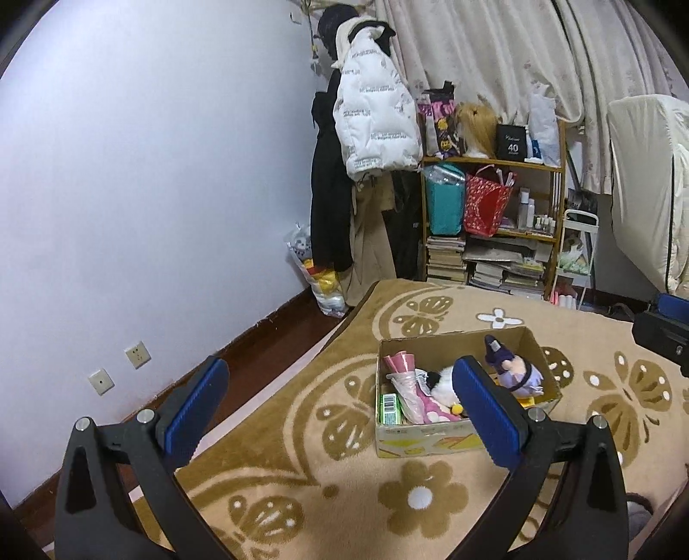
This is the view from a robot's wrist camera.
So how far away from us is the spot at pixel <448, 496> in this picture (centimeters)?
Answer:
23.7
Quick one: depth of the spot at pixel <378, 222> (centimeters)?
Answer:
122.6
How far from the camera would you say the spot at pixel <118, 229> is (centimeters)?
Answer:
66.4
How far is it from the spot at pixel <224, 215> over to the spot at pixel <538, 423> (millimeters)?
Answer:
1148
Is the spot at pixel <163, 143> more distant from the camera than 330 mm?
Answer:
Yes
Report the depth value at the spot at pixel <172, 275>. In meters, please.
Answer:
0.871
